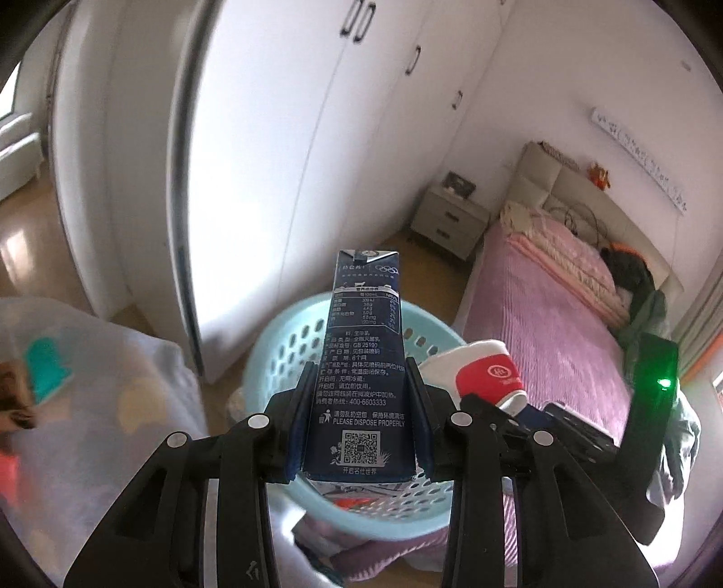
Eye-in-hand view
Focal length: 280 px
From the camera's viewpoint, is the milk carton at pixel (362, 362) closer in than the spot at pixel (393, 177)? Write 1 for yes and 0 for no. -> 1
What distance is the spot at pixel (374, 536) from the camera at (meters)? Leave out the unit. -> 0.143
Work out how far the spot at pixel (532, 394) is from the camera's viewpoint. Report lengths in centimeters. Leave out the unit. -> 55.3
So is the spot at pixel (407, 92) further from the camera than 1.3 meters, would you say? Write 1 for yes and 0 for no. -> 0
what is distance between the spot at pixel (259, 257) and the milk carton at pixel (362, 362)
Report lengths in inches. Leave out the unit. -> 26.1
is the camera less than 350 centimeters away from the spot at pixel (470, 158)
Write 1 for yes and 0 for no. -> 1
